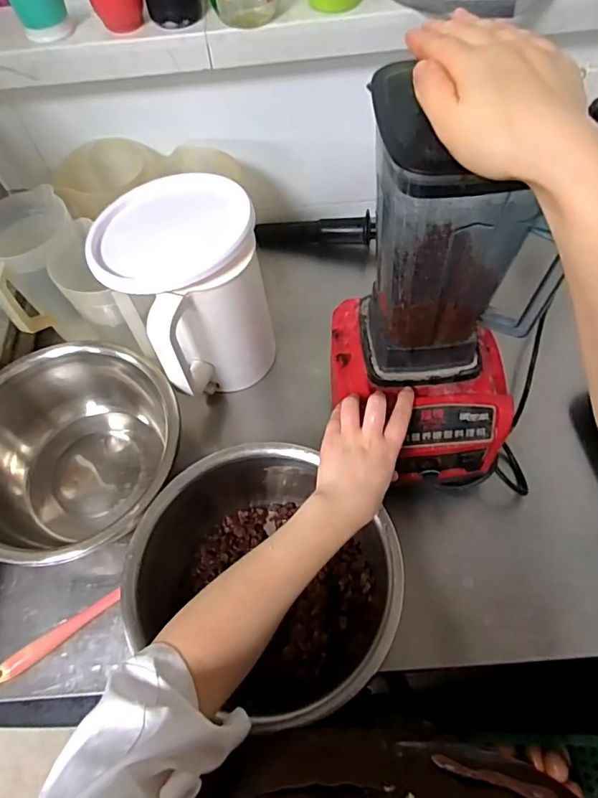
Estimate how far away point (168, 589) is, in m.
0.515
